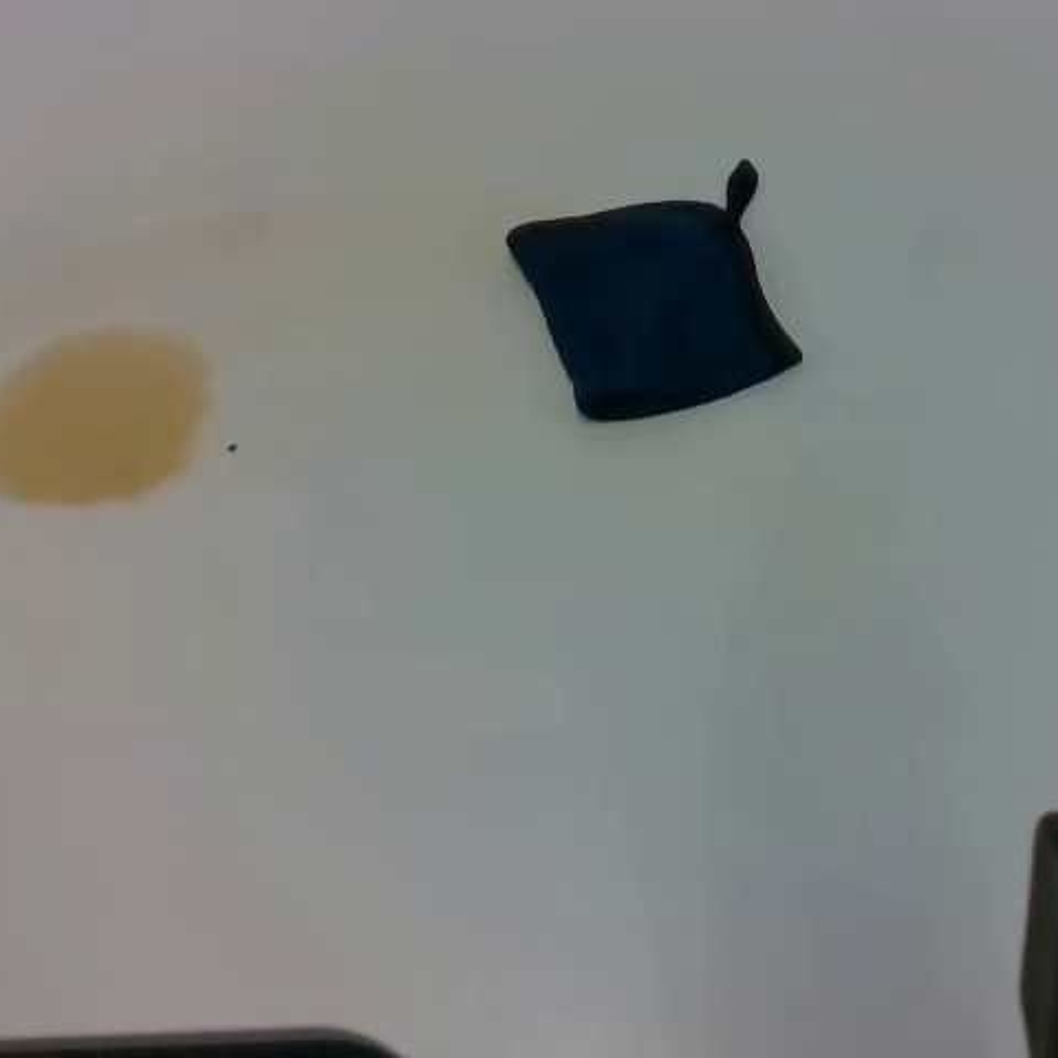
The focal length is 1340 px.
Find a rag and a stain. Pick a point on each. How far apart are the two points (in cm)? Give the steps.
Rag: at (651, 309), depth ≈ 61.3 cm
Stain: at (100, 411), depth ≈ 59.2 cm
Offset in the image plane ≈ 24.5 cm
Depth offset = 61.3 - 59.2 = 2.1 cm
Distance = sqrt(offset in the image plane^2 + depth offset^2) = sqrt(24.5^2 + 2.1^2) = 24.6 cm
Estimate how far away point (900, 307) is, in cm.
62.1
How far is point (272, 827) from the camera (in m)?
0.491
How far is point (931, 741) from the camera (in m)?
0.506
